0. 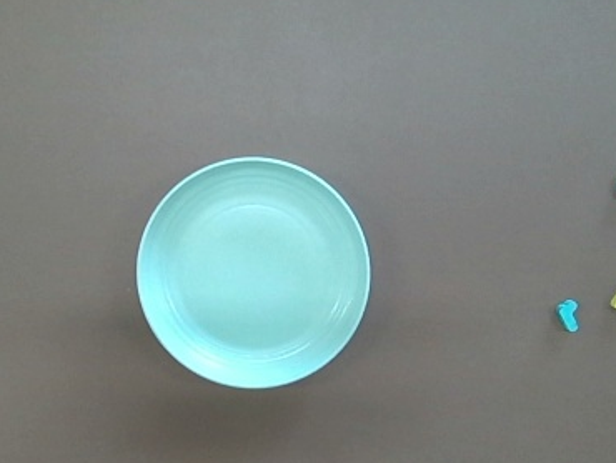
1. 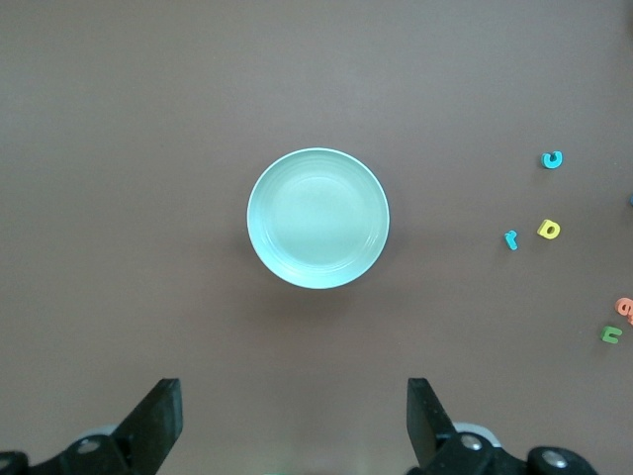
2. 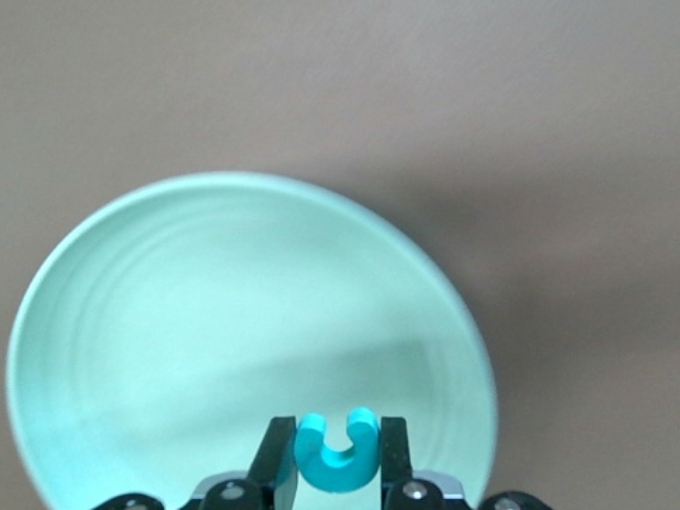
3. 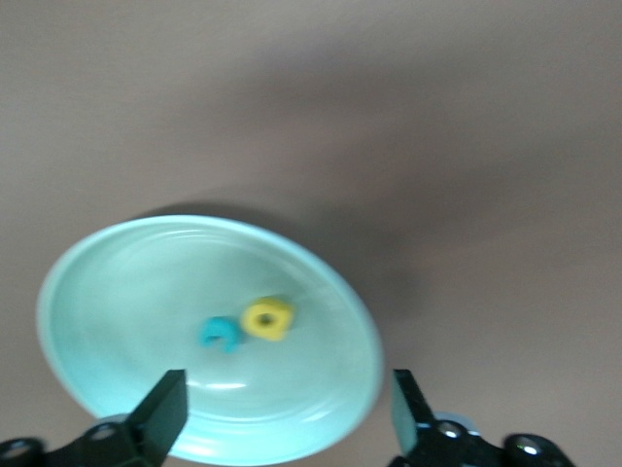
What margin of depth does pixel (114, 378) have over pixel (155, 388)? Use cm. 11.8 centimeters
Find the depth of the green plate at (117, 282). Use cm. 22.1 centimeters
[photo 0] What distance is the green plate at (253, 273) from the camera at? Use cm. 56.3 centimeters
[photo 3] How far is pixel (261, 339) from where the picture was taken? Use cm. 23.8 centimeters
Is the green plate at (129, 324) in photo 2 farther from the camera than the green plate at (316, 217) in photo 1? nope
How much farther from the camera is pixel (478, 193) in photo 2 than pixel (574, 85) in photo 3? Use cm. 4.7 centimeters
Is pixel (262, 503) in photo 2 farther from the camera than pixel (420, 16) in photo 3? nope
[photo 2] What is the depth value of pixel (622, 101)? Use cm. 19.7 centimeters
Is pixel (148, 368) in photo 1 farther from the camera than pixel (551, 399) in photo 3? yep
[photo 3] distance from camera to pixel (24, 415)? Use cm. 29.6 centimeters
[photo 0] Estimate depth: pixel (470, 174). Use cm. 57.3 centimeters
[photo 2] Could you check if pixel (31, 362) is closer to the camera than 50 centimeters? yep
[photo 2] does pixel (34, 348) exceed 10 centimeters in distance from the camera yep
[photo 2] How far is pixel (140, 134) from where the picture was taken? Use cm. 22.4 centimeters
